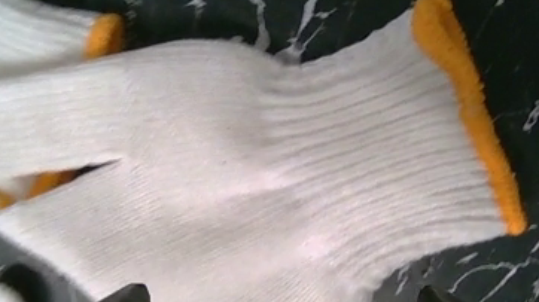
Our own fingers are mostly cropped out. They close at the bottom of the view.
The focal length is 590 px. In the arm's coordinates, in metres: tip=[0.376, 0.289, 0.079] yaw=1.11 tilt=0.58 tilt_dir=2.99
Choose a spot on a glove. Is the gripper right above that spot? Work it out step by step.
Glove: at (259, 189)
Going straight down, the gripper lands at: (311, 240)
Error right in the image ≈ -0.017 m
Error up in the image ≈ 0.015 m
Image right, in the arm's axes = (cos(yaw), sin(yaw)) = (cos(1.11), sin(1.11)) = (0.445, 0.896)
Image up, in the arm's axes = (-sin(yaw), cos(yaw)) = (-0.896, 0.445)
Move = error right × image right + error up × image up = -0.017 × (0.445, 0.896) + 0.015 × (-0.896, 0.445) = (-0.021, -0.009) m
Target = tip + move = (0.376, 0.289) + (-0.021, -0.009) = (0.355, 0.280) m
Length of the move = √((-0.021)² + (-0.009)²) = 0.023 m
Lined up (within 0.02 m)? 0.023 ≥ 0.02, so no
